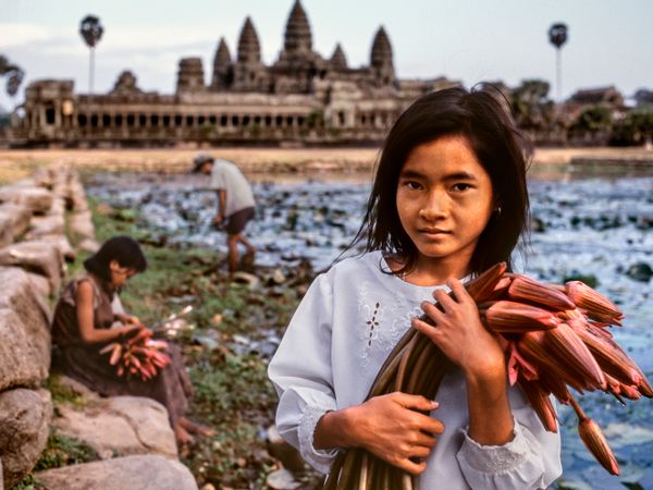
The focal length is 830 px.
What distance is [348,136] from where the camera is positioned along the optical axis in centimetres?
4602

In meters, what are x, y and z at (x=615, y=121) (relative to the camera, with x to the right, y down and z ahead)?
(19.98, -8.54, 56.90)

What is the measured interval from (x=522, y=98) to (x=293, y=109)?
16571 millimetres

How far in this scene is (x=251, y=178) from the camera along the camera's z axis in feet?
80.3

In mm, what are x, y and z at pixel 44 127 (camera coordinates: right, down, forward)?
(-16456, -6819, 48550)

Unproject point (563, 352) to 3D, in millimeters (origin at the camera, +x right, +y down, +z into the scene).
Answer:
(374, 170, 1303)

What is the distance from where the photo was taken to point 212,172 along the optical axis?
8467 millimetres

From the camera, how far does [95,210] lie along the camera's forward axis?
13020 mm

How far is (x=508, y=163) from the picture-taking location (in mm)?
1611

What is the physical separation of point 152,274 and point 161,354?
3572mm

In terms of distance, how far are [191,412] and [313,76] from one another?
62617 mm

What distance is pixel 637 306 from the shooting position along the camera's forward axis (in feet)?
20.2

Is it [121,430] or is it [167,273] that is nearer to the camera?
[121,430]

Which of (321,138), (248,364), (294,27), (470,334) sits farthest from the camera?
(294,27)

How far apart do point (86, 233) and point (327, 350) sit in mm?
7589

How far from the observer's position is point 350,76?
2595 inches

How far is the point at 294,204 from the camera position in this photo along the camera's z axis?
51.0ft

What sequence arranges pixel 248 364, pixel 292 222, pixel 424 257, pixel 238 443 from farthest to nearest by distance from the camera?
pixel 292 222 > pixel 248 364 > pixel 238 443 > pixel 424 257

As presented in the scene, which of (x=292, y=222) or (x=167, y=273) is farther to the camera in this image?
(x=292, y=222)

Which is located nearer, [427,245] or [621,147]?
[427,245]

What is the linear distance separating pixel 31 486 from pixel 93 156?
102 feet

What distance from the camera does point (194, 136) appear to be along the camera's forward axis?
1667 inches

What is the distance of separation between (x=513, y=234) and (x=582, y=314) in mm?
315
